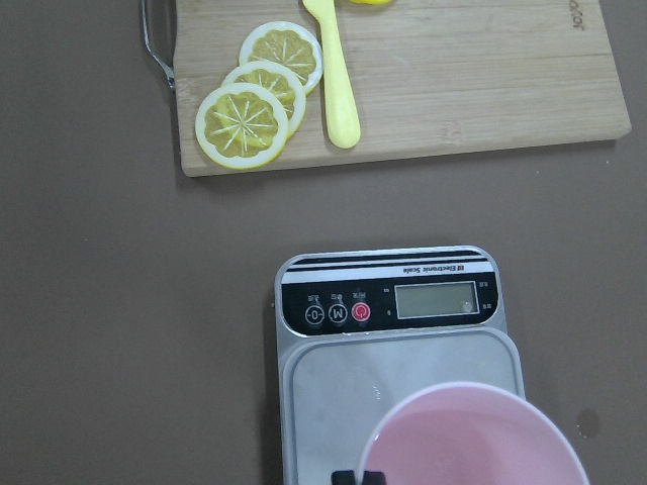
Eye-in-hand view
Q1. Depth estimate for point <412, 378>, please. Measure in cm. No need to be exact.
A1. 28 centimeters from the camera.

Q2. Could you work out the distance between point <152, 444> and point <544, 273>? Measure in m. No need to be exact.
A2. It's about 0.29 meters.

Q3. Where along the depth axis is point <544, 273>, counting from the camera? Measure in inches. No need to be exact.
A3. The camera is 13 inches from point <544, 273>.

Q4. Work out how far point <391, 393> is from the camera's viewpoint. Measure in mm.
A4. 275 millimeters, roughly.

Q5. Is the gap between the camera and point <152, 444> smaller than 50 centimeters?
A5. yes

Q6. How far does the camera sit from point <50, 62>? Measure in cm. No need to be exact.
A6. Depth: 32 centimeters.

